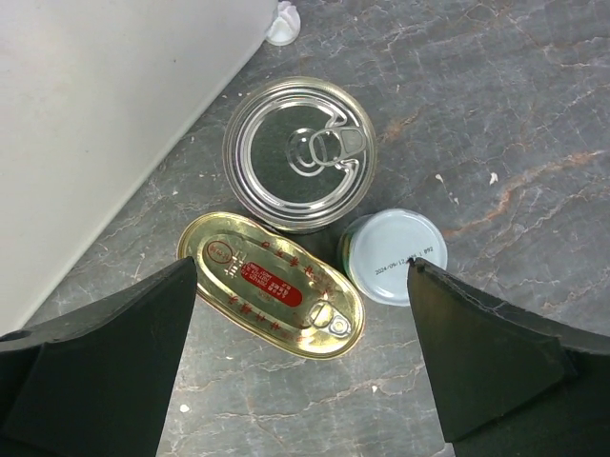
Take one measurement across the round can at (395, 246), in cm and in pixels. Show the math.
Physical size ≈ 6.4 cm
Opposite edges: (358, 286), (425, 217)
Size in the image = √((425 − 358)² + (286 − 217)²) = 96 px
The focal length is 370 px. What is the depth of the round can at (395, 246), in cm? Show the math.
Distance = focal length × physical size / size in the image = 370 × 6.4 / 96 = 24.7 cm
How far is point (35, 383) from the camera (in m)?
0.062
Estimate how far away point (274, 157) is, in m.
0.208
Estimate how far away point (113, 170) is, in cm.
25.8
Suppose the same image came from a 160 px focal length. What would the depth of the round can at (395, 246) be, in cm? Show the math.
Distance = focal length × physical size / size in the image = 160 × 6.4 / 96 = 10.7 cm
